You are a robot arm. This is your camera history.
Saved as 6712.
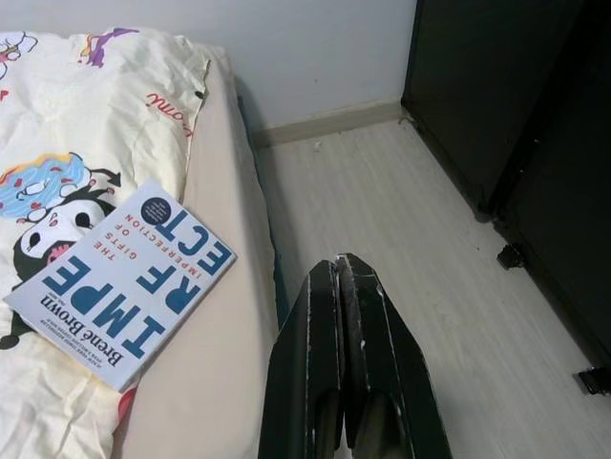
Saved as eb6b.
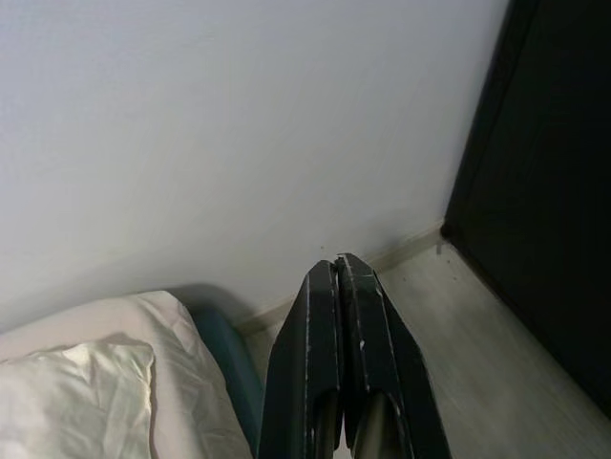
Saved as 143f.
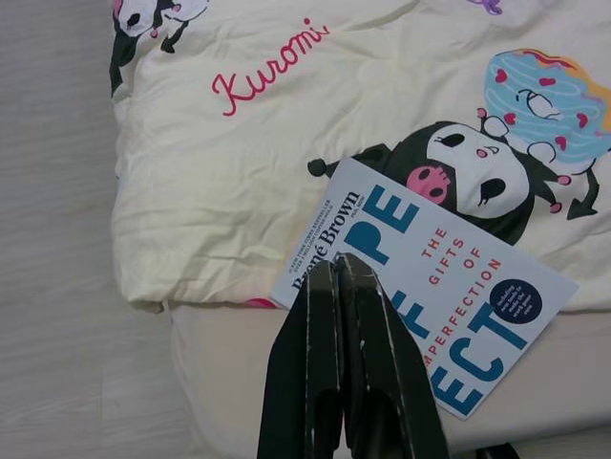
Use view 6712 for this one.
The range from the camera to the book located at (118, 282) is 0.447 meters.
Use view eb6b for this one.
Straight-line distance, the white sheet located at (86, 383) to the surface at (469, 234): 0.673 meters.
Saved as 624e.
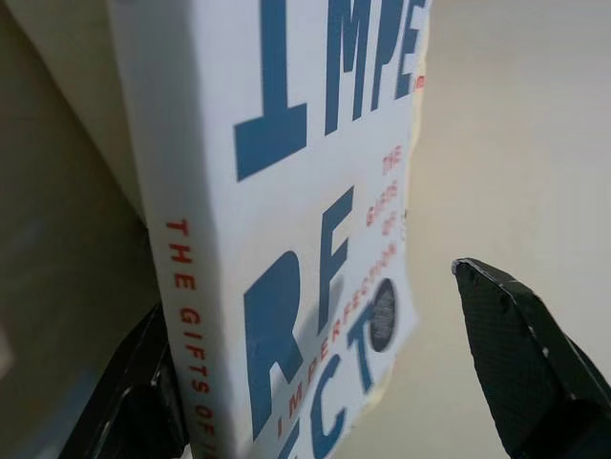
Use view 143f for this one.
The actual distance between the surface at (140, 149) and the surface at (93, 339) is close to 0.566 meters.
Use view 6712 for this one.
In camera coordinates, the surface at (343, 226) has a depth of 1.056 meters.
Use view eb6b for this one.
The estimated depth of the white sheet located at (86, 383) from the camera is 0.400 meters.
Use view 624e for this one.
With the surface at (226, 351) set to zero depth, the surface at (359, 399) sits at 0.095 meters.
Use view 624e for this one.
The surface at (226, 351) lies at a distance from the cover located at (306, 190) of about 0.036 meters.
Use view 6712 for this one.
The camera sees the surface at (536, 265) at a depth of 0.851 meters.
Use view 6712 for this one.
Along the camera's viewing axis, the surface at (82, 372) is 0.425 meters out.
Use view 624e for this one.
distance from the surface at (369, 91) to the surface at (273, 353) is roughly 0.075 meters
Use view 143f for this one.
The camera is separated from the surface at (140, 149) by 0.400 meters.
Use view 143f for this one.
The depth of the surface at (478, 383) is 0.315 meters.
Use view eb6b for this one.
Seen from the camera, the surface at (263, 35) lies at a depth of 0.385 meters.
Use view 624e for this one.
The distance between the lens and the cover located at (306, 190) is 0.084 meters.
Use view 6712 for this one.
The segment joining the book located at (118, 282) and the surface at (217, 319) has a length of 0.119 meters.
